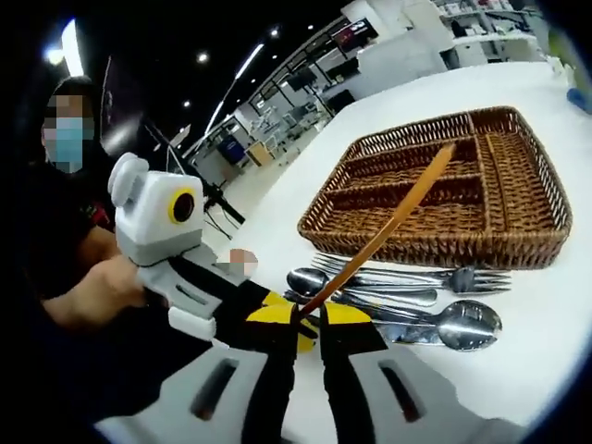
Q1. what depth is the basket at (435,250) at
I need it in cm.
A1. Roughly 15.0 cm.

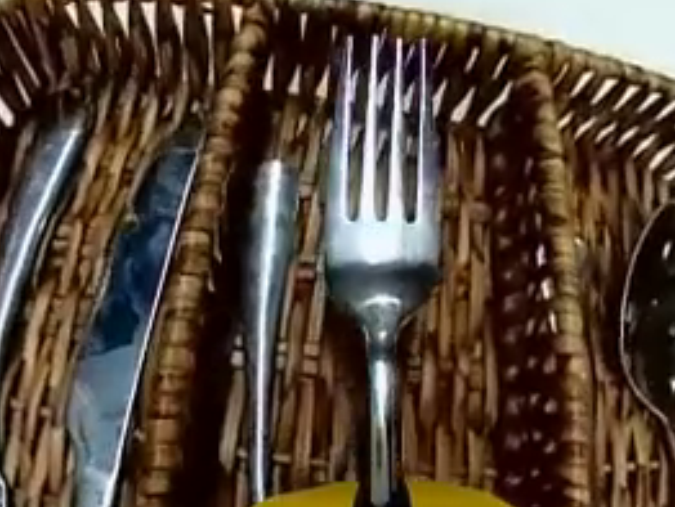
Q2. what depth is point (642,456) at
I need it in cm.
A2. Roughly 13.8 cm.

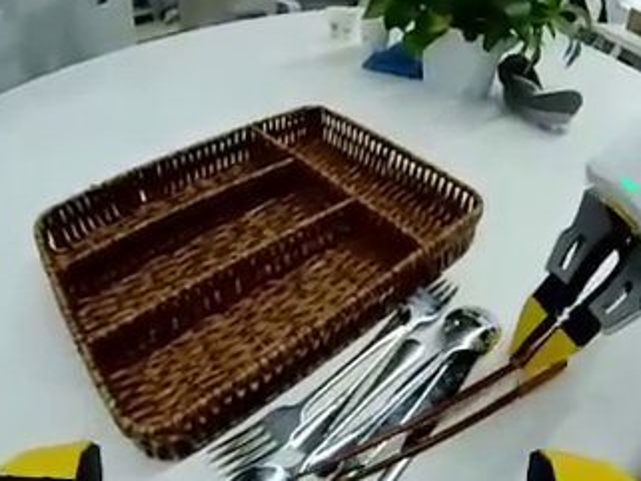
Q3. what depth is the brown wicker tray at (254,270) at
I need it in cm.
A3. Roughly 32.0 cm.

